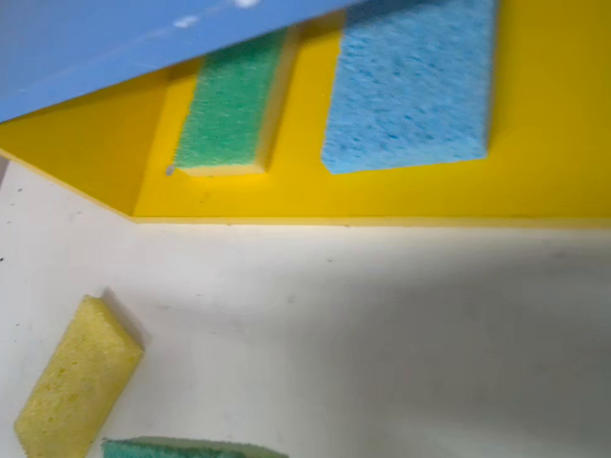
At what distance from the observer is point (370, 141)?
0.217 m

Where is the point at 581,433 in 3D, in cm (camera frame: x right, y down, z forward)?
(9.9, 7.1, 16.3)

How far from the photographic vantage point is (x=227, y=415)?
0.231 m

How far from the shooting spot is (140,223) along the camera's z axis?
329 millimetres

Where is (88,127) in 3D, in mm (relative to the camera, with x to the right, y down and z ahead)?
(-157, -68, 287)

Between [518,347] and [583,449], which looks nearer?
[583,449]

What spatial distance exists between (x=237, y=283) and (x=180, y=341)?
0.182ft

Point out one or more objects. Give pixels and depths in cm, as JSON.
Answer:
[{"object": "small yellow sponge", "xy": [76, 397], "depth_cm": 27.3}]

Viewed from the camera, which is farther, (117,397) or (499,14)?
(117,397)

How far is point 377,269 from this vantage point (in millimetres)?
222

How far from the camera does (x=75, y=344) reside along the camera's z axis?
0.294m

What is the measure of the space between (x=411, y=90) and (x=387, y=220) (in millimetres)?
58

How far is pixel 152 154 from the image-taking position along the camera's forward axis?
0.333m

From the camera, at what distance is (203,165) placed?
272mm

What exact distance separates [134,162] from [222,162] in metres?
0.103

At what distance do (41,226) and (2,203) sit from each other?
0.128 m

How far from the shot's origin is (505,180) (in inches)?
7.75

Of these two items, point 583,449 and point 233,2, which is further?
point 583,449
